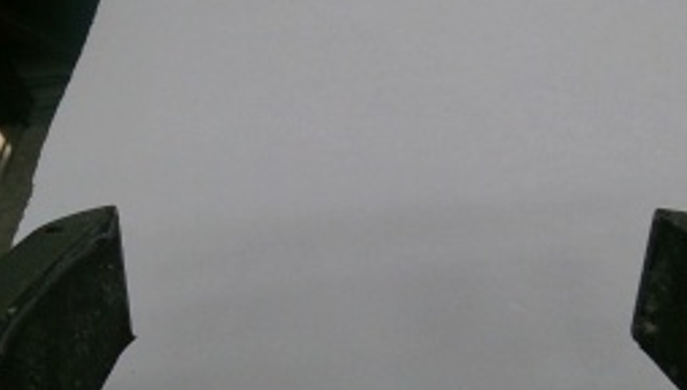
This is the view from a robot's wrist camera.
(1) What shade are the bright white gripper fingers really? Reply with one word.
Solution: Black
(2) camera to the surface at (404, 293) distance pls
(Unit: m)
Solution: Approx. 0.148 meters.
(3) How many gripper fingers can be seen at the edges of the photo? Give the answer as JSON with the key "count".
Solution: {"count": 2}
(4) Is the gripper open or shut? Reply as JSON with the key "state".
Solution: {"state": "open"}
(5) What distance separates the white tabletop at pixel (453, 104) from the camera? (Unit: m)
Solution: Approx. 0.194 meters.
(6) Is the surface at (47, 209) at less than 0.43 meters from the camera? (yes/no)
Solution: Yes.
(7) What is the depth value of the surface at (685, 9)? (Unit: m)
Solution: Approx. 0.216 meters.
